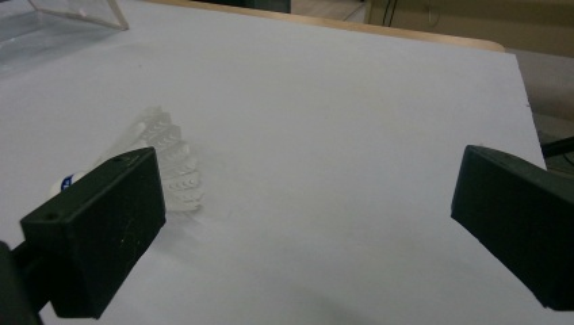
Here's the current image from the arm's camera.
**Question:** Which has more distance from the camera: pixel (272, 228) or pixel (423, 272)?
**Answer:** pixel (272, 228)

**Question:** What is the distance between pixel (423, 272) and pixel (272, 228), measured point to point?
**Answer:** roughly 8.2 cm

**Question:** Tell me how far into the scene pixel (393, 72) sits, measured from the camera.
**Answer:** roughly 30.9 cm

